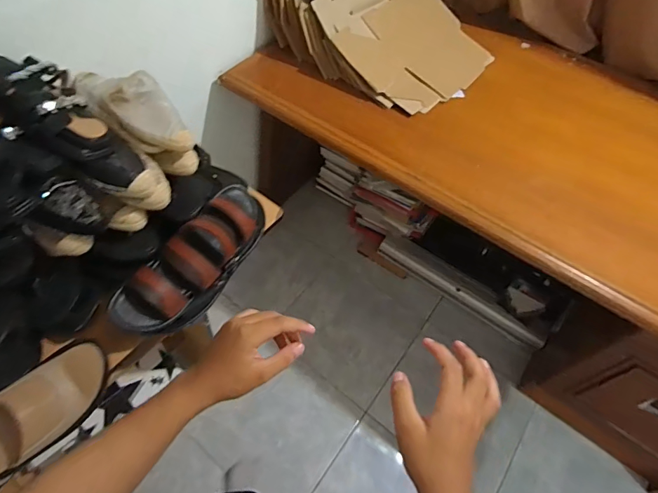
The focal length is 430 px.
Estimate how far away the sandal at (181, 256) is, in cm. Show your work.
Edge pixels: (255, 194), (123, 330)
Actual size ≈ 33.8 cm
Size in the image = √((255 - 123)² + (330 - 194)²) = 190 px
Depth = focal length × actual size / size in the image = 430 × 33.8 / 190 = 76.5 cm
